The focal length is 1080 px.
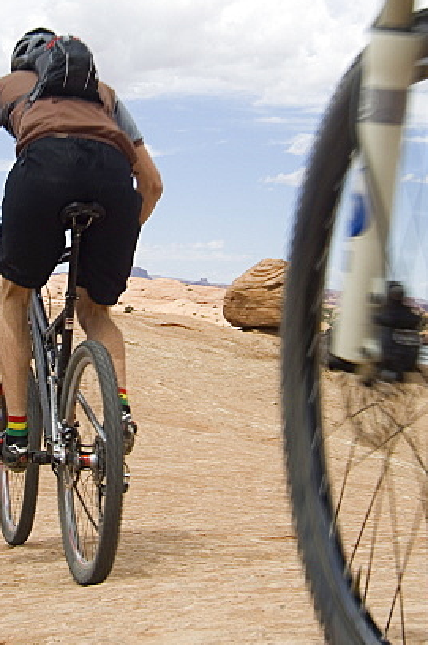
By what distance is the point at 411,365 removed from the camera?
1.73 meters

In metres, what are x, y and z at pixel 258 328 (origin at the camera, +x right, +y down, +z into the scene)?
(0.72, 0.07, 18.19)

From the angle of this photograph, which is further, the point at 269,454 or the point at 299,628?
the point at 269,454

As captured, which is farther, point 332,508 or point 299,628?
point 299,628

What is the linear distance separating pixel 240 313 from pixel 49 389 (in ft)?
46.4

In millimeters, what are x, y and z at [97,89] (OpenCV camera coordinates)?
(-418, -837, 3803)

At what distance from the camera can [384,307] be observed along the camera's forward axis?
1766 mm

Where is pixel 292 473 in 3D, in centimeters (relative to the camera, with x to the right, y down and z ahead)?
(14, 26, 199)

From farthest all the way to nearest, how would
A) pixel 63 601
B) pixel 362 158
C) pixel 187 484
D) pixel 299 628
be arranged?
1. pixel 187 484
2. pixel 63 601
3. pixel 299 628
4. pixel 362 158

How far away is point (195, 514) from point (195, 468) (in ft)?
5.83

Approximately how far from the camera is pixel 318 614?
1.90 meters

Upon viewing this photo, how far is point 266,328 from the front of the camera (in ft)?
59.3

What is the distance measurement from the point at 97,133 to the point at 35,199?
12.7 inches

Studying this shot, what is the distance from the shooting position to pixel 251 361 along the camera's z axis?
1297 centimetres

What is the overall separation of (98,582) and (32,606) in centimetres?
49

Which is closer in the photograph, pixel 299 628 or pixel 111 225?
pixel 299 628

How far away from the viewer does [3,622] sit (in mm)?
2753

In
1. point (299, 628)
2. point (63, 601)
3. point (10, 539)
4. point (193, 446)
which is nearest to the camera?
point (299, 628)

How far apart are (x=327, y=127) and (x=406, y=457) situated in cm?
59

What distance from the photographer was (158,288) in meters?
42.6

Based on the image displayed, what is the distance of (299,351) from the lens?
6.57ft

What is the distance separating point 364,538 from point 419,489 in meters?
0.15

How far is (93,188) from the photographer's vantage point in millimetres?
3693
